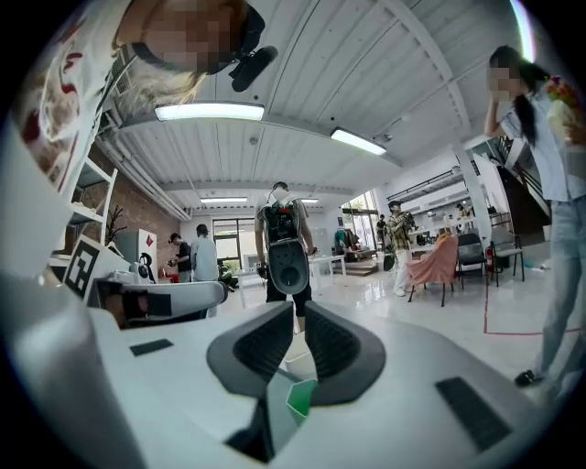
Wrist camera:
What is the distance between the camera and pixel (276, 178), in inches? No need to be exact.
Maybe 135 in.

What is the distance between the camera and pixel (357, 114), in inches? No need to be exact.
Maybe 67 in.

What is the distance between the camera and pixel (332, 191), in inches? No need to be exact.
Maybe 173 in.

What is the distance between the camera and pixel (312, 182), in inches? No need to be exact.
Maybe 155 in.

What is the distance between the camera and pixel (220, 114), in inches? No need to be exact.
Maybe 45 in.

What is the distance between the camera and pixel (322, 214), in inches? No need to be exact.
Maybe 220 in.

